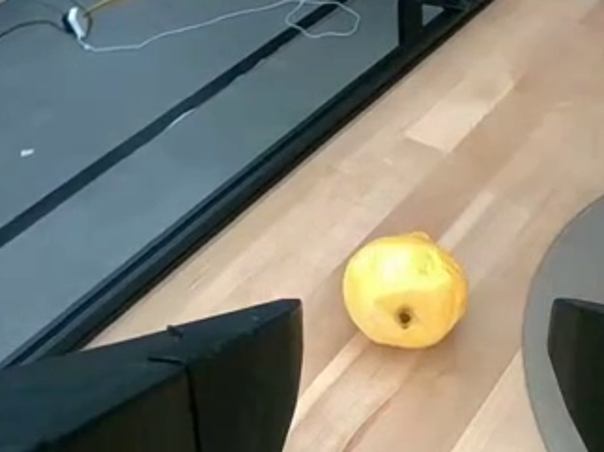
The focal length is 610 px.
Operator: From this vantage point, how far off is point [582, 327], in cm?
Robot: 8.9 cm
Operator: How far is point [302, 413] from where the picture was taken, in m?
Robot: 0.396 m
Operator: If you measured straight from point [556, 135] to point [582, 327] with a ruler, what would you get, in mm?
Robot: 548 mm
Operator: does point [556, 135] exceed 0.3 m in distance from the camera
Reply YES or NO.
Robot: YES
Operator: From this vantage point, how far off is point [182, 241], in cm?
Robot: 51.0 cm
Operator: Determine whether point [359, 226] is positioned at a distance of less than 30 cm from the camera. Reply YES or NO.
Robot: NO
